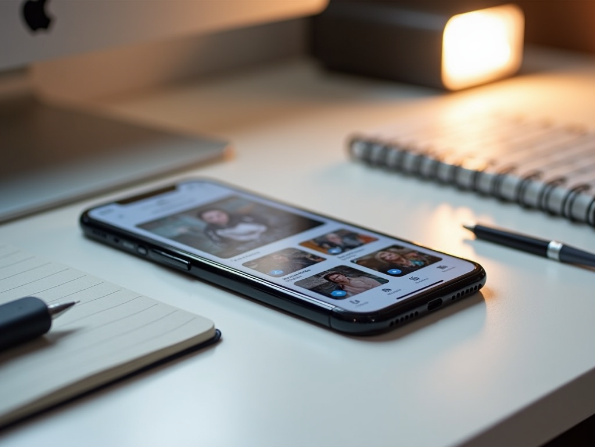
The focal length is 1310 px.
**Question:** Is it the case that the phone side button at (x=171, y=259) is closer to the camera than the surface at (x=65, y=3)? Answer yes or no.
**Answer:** Yes.

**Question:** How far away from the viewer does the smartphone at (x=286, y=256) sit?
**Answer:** It's roughly 41.8 centimetres from the lens.

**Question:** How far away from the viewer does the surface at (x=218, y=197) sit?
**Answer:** Estimated at 47.2 centimetres.

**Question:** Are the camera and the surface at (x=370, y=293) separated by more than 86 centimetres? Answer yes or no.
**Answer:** No.

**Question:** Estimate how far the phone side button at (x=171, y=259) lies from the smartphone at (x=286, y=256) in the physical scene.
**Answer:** Roughly 3.8 centimetres in a straight line.

